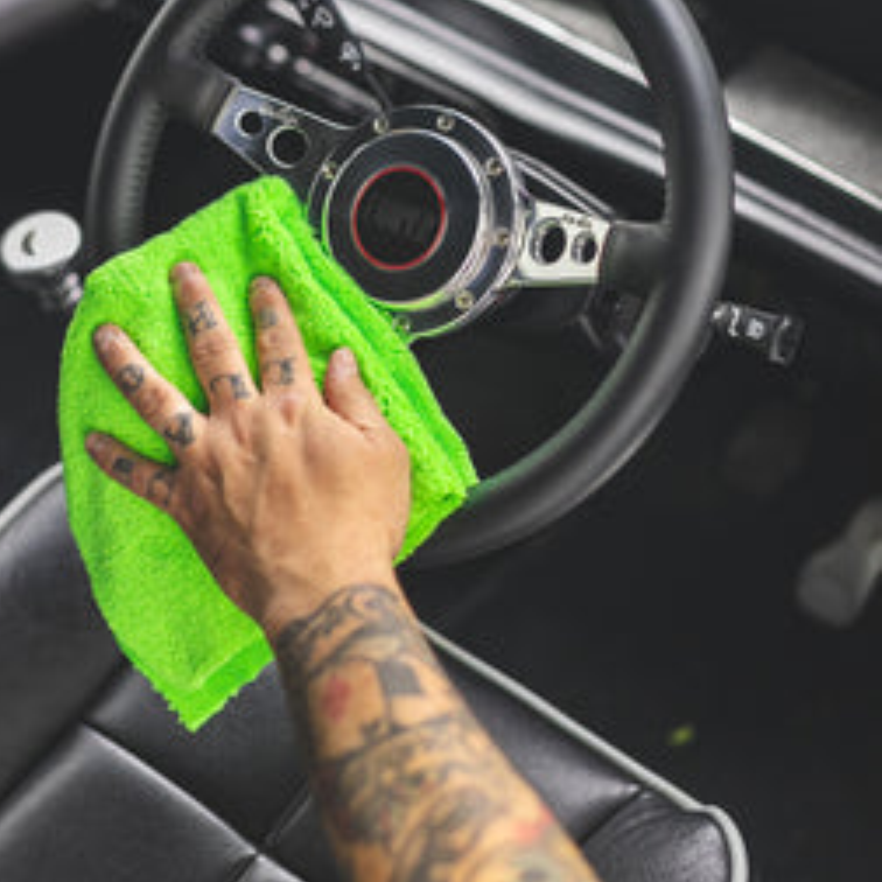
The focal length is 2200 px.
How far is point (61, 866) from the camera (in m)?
1.158
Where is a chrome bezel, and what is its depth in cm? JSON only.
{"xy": [488, 222], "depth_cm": 108.8}
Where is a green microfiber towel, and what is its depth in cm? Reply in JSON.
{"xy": [138, 530], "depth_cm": 102.7}
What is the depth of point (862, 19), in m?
1.259
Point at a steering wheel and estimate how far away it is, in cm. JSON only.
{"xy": [453, 166], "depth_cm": 109.9}
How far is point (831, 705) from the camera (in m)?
1.554
